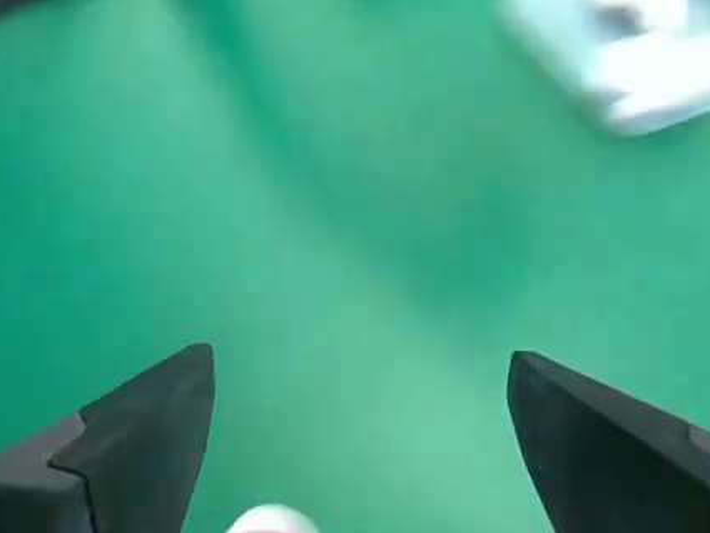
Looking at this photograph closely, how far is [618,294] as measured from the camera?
339mm

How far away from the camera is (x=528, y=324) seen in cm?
33.5

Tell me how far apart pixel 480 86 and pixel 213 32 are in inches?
10.25

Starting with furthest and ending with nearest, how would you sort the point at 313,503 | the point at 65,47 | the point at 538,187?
the point at 65,47, the point at 538,187, the point at 313,503

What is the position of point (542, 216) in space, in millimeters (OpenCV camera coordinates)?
(124, -33, 372)

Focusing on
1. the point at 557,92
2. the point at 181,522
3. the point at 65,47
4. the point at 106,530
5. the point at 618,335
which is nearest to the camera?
the point at 106,530

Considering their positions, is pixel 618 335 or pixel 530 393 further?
pixel 618 335

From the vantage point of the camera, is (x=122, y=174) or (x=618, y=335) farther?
(x=122, y=174)

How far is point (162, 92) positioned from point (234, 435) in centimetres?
32.0

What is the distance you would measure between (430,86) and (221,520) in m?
0.351

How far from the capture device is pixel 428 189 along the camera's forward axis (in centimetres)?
39.3

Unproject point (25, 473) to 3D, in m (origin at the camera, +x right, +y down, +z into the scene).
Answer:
(-0.035, 0.022, 0.055)

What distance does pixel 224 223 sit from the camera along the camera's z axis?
1.302 feet

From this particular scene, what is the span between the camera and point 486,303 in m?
0.345

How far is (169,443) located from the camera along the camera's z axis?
0.254 ft

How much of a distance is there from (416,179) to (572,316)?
0.141 meters

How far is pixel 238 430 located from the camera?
12.54 inches

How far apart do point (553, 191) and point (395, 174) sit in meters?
0.110

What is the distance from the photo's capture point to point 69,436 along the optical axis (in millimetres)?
64

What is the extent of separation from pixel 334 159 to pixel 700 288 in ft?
0.831

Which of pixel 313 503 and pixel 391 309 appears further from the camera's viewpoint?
pixel 391 309

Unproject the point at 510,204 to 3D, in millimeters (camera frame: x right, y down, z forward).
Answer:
(105, -42, 380)

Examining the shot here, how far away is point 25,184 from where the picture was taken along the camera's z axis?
44.2 cm
